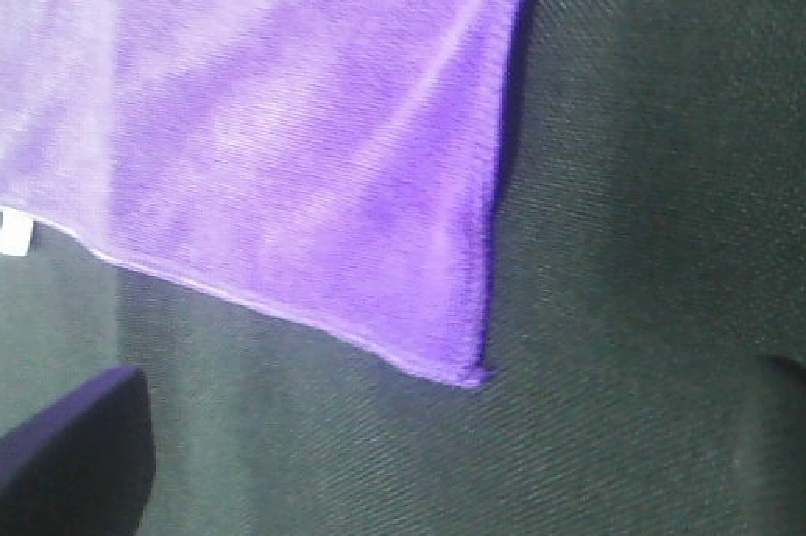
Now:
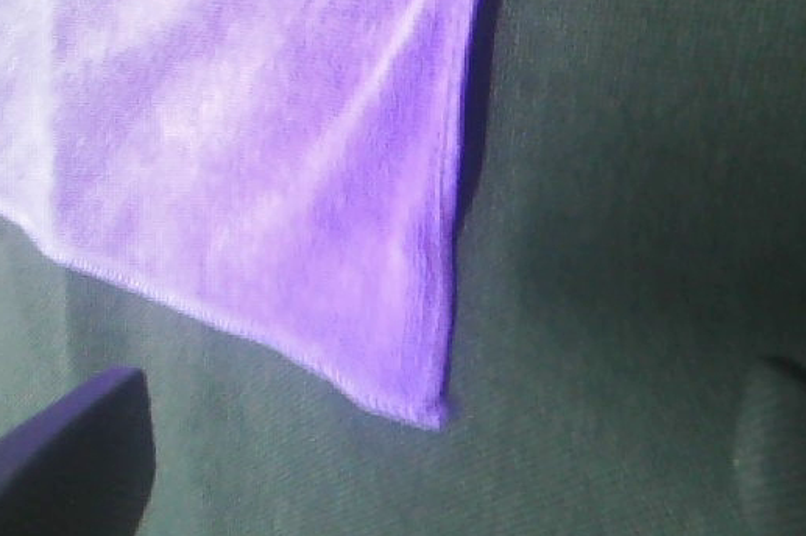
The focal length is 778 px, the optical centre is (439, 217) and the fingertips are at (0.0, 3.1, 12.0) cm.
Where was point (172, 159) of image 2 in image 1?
[227, 166]
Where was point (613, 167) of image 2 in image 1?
[632, 155]
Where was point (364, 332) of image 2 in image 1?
[409, 307]
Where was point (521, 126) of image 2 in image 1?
[552, 124]
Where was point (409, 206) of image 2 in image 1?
[453, 195]
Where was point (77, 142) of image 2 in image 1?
[135, 154]
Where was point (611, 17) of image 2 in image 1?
[630, 31]
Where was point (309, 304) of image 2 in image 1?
[358, 286]
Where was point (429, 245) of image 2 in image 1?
[471, 227]
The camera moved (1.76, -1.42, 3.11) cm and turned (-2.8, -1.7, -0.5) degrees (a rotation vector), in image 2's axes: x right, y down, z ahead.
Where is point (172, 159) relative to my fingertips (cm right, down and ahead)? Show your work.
In image 1: (227, 166)
Lens distortion: small
Without the rotation = (227, 166) rotated by (2.8, 1.7, 0.5) degrees = (251, 126)
Shift in x = 251 - 172 = 79 px
Pixels from centre = 251 - 439 = -188 px
Depth = (focal length * move right - pixels from centre * move ahead) / shift = (778 * 1.76 - (-188) * 3.11) / 79 = (1369.28 - (-584.68)) / 79 = 1953.96 / 79 = 24.7 cm
Right of the camera = (x - centre x) * depth / focal length = (172 - 439) * 24.7 / 778 = -8.5 cm
Down from the camera = (y - centre y) * depth / focal length = (159 - 217) * 24.7 / 778 = -1.8 cm
From the fingertips = (right, down, depth) - fingertips = (-8.5, -1.8, 24.7) - (0.0, 3.1, 12.0) = (-8.5, -4.9, 12.7) cm
Is that point where the fingertips would close? no
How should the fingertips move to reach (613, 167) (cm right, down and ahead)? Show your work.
In image 1: (632, 155)
Lens distortion: small
Without the rotation = (632, 155) rotated by (2.8, 1.7, 0.5) degrees = (658, 118)
Shift in y = 118 - 167 = -49 px
Pixels from centre = 118 - 217 = -99 px
Depth = (focal length * move down - pixels from centre * move ahead) / shift = (778 * (-1.42) - (-99) * 3.11) / (-49) = (-1104.76 - (-307.89)) / (-49) = -796.87 / (-49) = 16.3 cm
Right of the camera = (x - centre x) * depth / focal length = (613 - 439) * 16.3 / 778 = 3.6 cm
Down from the camera = (y - centre y) * depth / focal length = (167 - 217) * 16.3 / 778 = -1.0 cm
From the fingertips = (right, down, depth) - fingertips = (3.6, -1.0, 16.3) - (0.0, 3.1, 12.0) = (3.6, -4.1, 4.3) cm
Is that point where the fingertips would close? no
